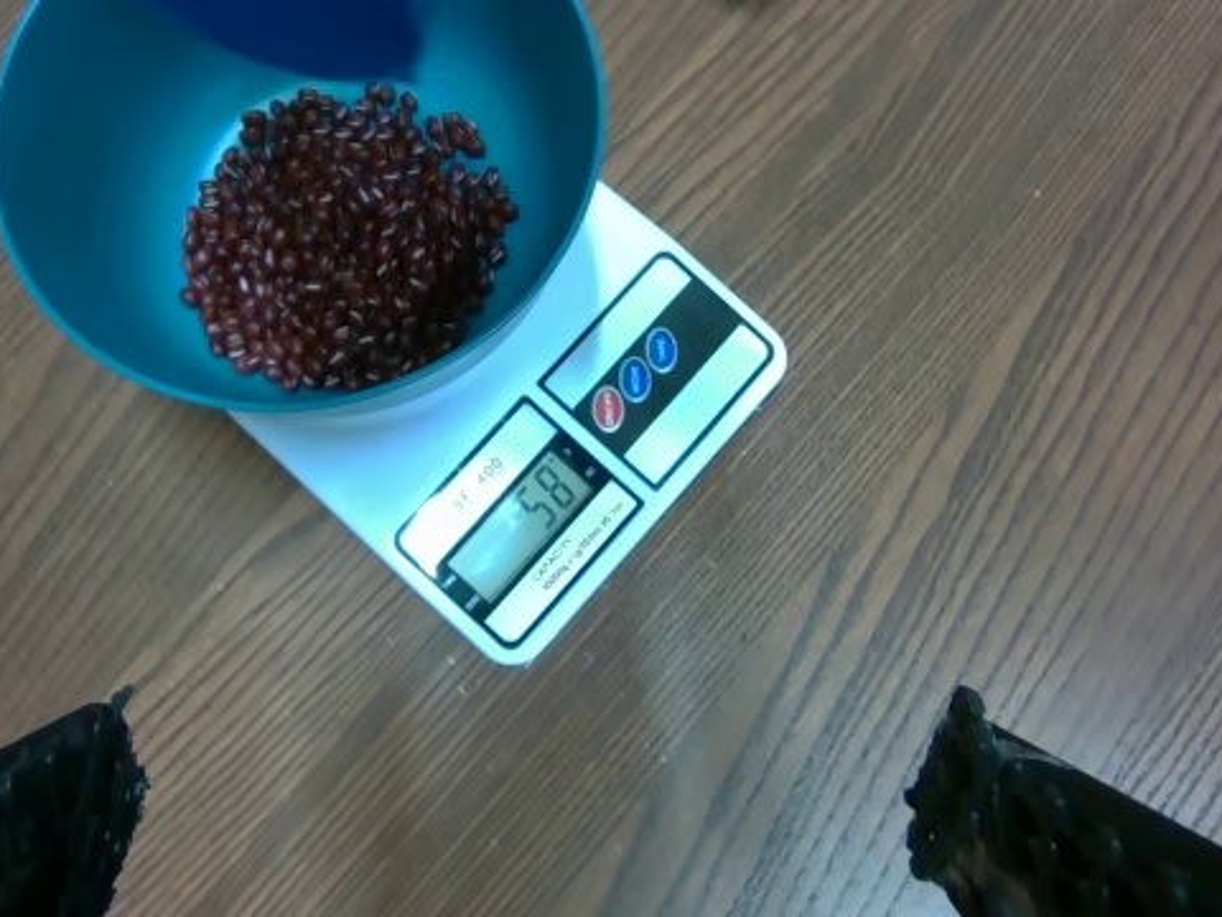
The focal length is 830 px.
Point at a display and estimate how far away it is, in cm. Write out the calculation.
Position in the image: (543, 500)
Endpoints: (469, 582), (572, 470)
Size in the image = √((572 - 469)² + (582 - 470)²) = 152 px
True size ≈ 5.2 cm
Depth = focal length · true size / size in the image = 830 · 5.2 / 152 = 28.4 cm
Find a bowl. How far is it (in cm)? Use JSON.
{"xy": [123, 98], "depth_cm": 25.9}
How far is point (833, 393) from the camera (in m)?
0.308
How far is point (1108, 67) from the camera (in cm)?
33.3
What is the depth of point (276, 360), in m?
0.264
